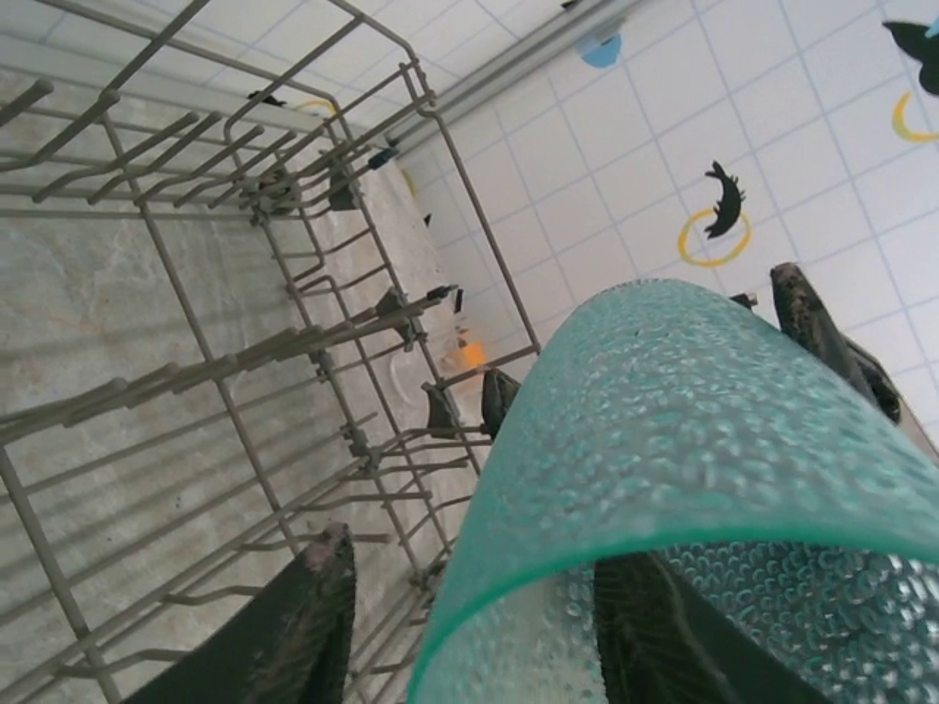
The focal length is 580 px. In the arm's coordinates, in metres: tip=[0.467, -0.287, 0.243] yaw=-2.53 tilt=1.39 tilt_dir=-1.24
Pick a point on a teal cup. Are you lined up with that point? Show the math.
Teal cup: at (690, 426)
Where the gripper would land if lowered straight down: left of the image
Gap right in the image ≈ 0.002 m
Gap up in the image ≈ 0.011 m
Image right, in the arm's axes = (cos(yaw), sin(yaw)) = (cos(-2.53), sin(-2.53)) = (-0.819, -0.574)
Image up, in the arm's axes = (-sin(yaw), cos(yaw)) = (0.574, -0.819)
Move = gap right · image right + gap up · image up = 0.002 · (-0.819, -0.574) + 0.011 · (0.574, -0.819) = (0.005, -0.010) m
Goal = tip + move = (0.467, -0.287) + (0.005, -0.010) = (0.472, -0.297) m
Length of the move = √(0.005² + (-0.010)²) = 0.011 m
Lined up (within 0.02 m)? 0.011 < 0.02, so yes
